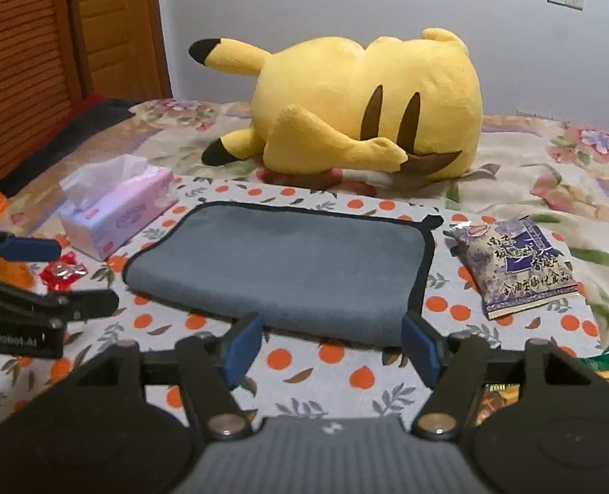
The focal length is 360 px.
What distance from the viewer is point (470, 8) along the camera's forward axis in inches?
43.35

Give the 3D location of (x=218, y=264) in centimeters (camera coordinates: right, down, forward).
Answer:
(-8.8, 1.8, 35.7)

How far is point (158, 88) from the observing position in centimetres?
171.0

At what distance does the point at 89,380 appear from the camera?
7.2 centimetres

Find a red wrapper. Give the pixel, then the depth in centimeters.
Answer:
(62, 271), 37.3 centimeters

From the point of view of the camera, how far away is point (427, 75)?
17.38 inches

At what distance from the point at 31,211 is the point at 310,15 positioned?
1386mm

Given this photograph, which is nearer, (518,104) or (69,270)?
(69,270)

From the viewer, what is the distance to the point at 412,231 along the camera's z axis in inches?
15.24

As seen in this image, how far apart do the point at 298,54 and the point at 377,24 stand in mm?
1057

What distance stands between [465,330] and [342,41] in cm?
47.8

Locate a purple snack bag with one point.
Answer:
(516,266)

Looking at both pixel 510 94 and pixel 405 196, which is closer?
pixel 405 196

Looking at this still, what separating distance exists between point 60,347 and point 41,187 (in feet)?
2.061

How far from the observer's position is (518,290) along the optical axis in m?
0.295

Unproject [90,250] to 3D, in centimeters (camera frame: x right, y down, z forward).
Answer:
(-27.1, 0.6, 39.6)

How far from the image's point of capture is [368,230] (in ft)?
1.308

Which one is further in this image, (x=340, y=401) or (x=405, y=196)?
(x=405, y=196)

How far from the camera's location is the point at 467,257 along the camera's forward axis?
0.345m
